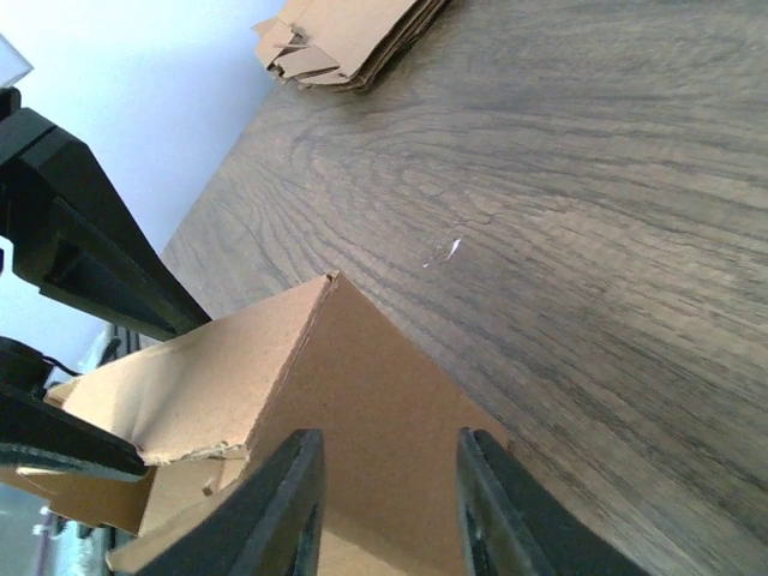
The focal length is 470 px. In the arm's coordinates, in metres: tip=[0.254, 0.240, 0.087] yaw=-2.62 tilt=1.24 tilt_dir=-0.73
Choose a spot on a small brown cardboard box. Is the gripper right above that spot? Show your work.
Small brown cardboard box: pixel (207, 401)
Where the gripper would land: (562, 524)
Offset right in the image ≈ -0.045 m
Offset up in the image ≈ 0.019 m
Image right, in the arm's axes = (cos(yaw), sin(yaw)) = (cos(-2.62), sin(-2.62)) = (-0.867, -0.498)
Image up, in the arm's axes = (-sin(yaw), cos(yaw)) = (0.498, -0.867)
Move = offset right * image right + offset up * image up = -0.045 * (-0.867, -0.498) + 0.019 * (0.498, -0.867) = (0.048, 0.006) m
New position = tip + move = (0.254, 0.240) + (0.048, 0.006) = (0.302, 0.246) m
Distance to move = sqrt(0.048^2 + 0.006^2) = 0.048 m
Lined up (within 0.02 m)? 0.048 >= 0.02, so no
